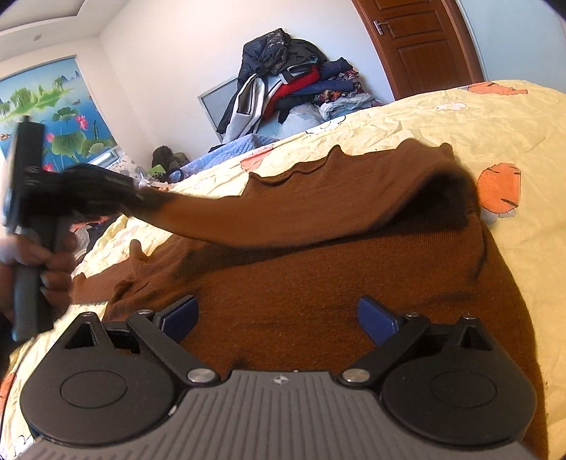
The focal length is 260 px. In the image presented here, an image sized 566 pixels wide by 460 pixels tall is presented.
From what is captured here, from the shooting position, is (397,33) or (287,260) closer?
(287,260)

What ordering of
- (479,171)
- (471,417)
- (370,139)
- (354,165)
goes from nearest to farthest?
(471,417)
(479,171)
(354,165)
(370,139)

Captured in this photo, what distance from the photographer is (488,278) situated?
0.362ft

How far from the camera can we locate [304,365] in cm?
13.3

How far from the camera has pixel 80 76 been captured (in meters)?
1.836

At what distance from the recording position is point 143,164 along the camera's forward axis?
2.649 meters

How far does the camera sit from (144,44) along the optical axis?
6.651 ft

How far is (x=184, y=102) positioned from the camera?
7.966 feet

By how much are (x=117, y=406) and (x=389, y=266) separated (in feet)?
0.534

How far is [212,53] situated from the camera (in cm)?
204.6

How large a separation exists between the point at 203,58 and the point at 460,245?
2788 millimetres

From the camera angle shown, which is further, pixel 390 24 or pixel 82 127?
pixel 82 127

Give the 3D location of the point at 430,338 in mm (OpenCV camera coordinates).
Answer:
(51, 34, 74)

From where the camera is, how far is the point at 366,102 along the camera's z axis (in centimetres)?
179.9

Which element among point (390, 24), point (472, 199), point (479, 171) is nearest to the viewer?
point (472, 199)

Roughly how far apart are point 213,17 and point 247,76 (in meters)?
0.922

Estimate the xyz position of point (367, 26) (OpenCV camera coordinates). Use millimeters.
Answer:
(752, -1818, 1636)

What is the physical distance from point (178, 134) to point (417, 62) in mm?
2568

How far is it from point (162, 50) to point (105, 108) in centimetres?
88.5

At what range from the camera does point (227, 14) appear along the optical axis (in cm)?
177.5

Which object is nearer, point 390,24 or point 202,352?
point 202,352

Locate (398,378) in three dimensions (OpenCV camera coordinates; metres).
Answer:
(0.028, 0.034, 0.053)

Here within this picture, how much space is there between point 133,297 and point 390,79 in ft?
8.078
